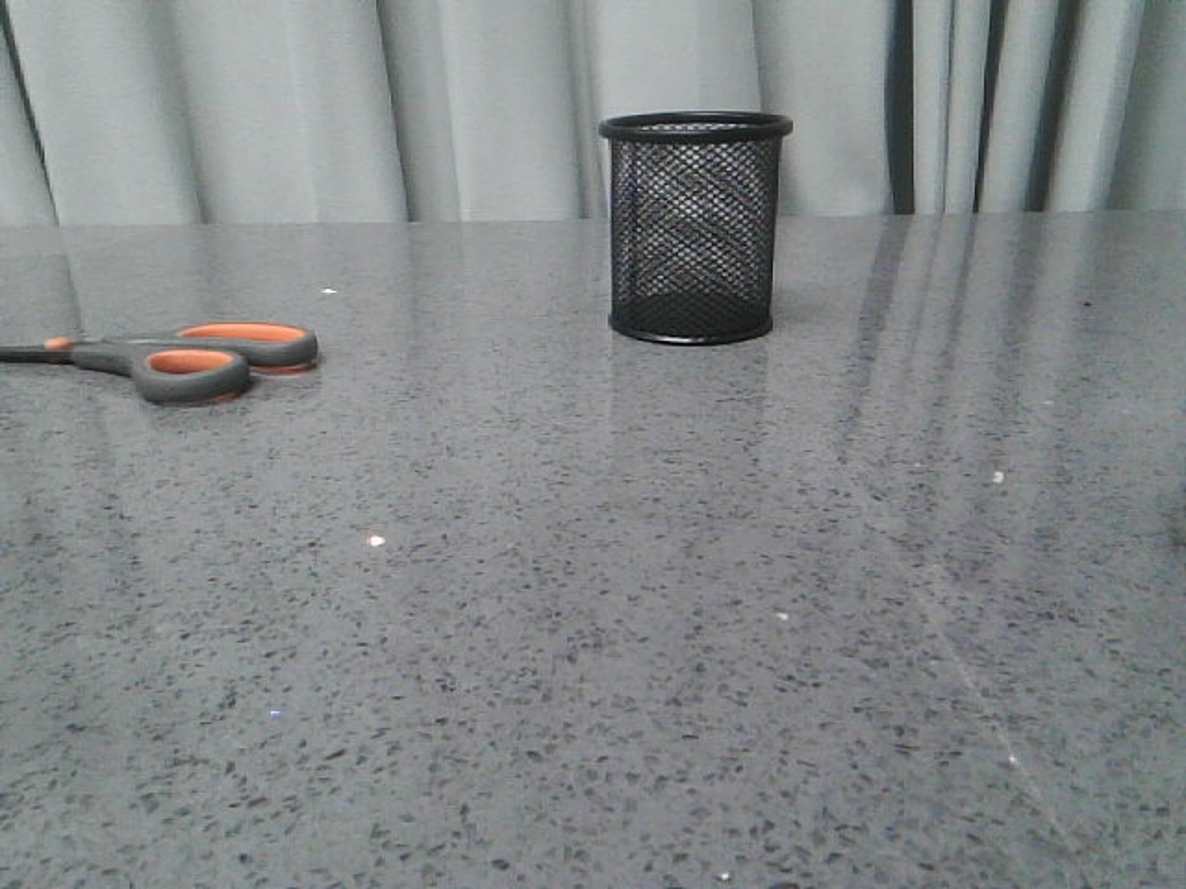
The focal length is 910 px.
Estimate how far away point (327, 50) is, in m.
0.65
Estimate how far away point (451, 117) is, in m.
0.70
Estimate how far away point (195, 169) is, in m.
0.71
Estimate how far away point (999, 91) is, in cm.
70.5
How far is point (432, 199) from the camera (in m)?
0.74
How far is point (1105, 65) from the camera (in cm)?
67.7
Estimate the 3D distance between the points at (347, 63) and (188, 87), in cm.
14.3
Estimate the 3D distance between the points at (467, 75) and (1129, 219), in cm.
56.2
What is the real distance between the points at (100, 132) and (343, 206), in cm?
18.1
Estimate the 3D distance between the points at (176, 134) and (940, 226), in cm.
59.1
